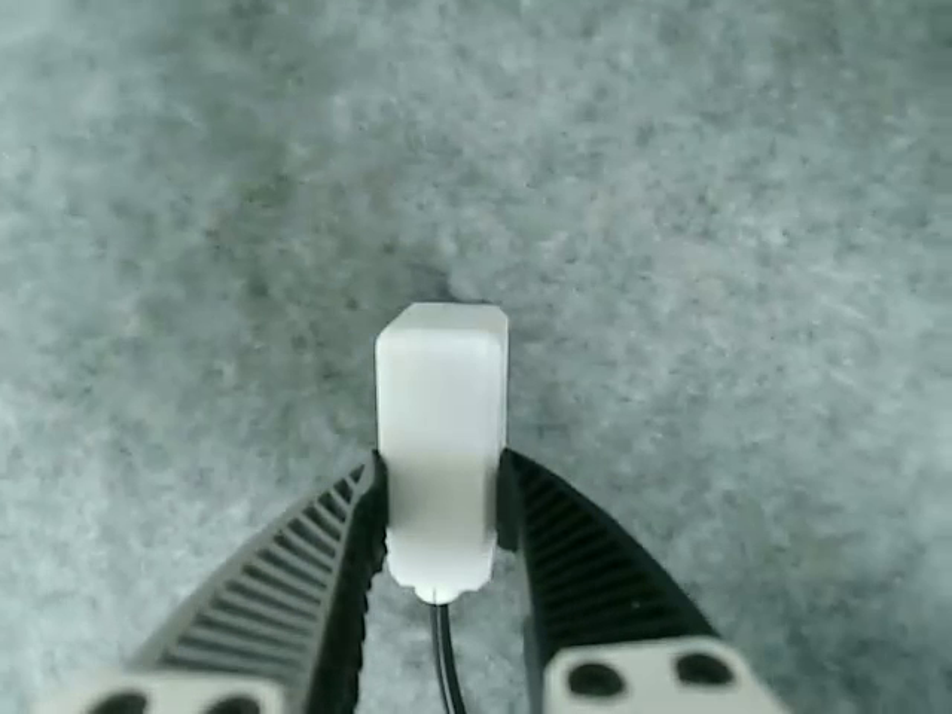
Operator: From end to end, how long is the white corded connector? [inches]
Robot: Approximately 2 in.
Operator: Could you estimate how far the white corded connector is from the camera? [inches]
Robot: Approximately 5 in.
